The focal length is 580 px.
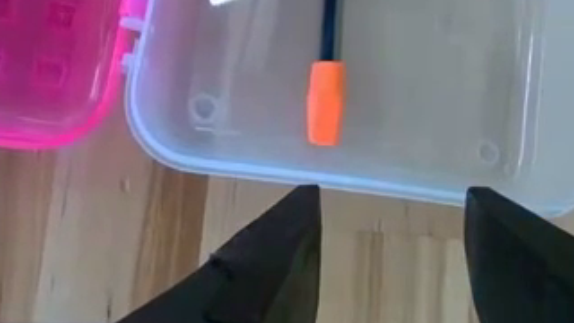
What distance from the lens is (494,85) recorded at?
0.640ft

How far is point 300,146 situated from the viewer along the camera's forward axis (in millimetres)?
187

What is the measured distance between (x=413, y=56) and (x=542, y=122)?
0.05m

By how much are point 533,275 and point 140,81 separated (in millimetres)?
107

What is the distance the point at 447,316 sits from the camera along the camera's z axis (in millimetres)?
194

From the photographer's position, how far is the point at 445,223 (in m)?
0.19

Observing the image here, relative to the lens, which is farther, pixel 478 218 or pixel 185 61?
pixel 185 61

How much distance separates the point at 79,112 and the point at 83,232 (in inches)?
1.40

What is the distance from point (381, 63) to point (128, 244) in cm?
9.7

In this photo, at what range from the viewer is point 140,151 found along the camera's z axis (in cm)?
18.4

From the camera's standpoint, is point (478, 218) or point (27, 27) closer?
point (478, 218)

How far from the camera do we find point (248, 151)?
0.18 meters

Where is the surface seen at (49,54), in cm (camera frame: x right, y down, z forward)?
(-7.0, -3.2, 17.8)

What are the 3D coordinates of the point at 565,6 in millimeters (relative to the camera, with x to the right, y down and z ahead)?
(103, -57, 201)

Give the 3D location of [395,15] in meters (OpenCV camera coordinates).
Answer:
(0.037, -0.050, 0.191)

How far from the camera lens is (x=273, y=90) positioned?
0.19 metres

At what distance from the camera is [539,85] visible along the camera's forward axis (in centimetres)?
19.8

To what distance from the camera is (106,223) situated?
182 millimetres

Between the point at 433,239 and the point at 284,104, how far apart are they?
67 millimetres

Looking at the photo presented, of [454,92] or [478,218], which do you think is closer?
[478,218]

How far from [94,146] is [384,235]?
0.10 meters
